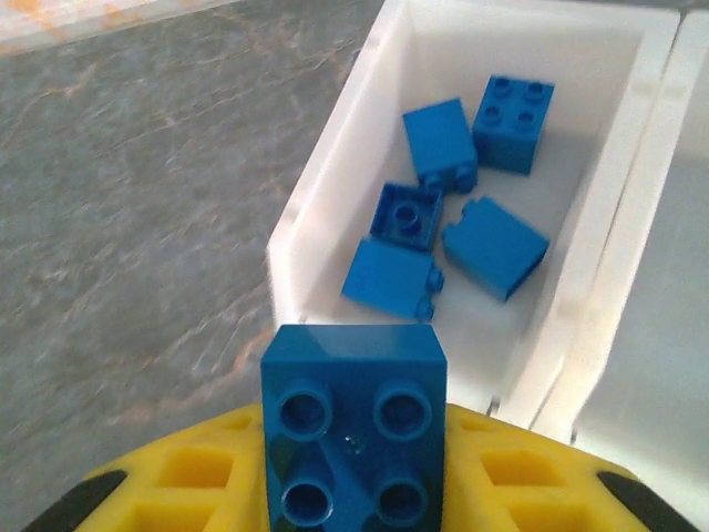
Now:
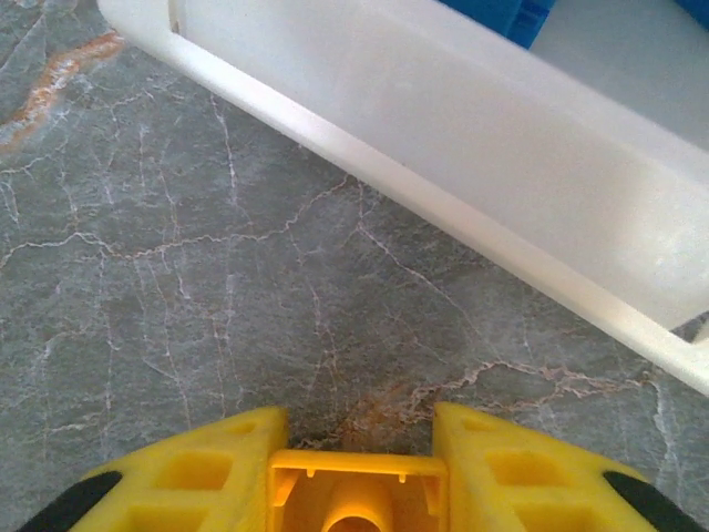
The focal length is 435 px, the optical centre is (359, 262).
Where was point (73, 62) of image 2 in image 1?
[252, 344]
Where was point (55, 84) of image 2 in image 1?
[246, 354]
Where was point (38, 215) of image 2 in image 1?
hidden
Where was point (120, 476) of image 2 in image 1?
on the gripper
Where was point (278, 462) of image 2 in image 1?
moved
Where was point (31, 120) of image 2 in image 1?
[237, 371]
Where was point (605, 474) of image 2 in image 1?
on the gripper
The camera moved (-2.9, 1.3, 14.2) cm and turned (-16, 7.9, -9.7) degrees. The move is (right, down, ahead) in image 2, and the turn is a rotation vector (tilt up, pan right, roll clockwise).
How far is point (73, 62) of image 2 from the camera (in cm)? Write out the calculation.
Match in image 1: (252, 344)
Lens distortion: small
Without the rotation = (252, 344) rotated by (16, -7.9, 9.7) degrees = (184, 198)
Disparity in y = 198 - 62 = 136 px
Pixels from centre = 198 - 262 = -64 px
Depth = (focal length · move down - pixels from centre · move ahead) / disparity = (435 · 1.3 - (-64) · 14.2) / 136 = (565.5 - (-908.8)) / 136 = 1474.3 / 136 = 10.8 cm
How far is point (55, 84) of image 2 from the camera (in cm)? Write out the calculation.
Match in image 1: (246, 354)
Lens distortion: small
Without the rotation = (246, 354) rotated by (16, -7.9, 9.7) degrees = (177, 207)
Disparity in y = 207 - 84 = 123 px
Pixels from centre = 207 - 262 = -55 px
Depth = (focal length · move down - pixels from centre · move ahead) / disparity = (435 · 1.3 - (-55) · 14.2) / 123 = (565.5 - (-781)) / 123 = 1346.5 / 123 = 10.9 cm
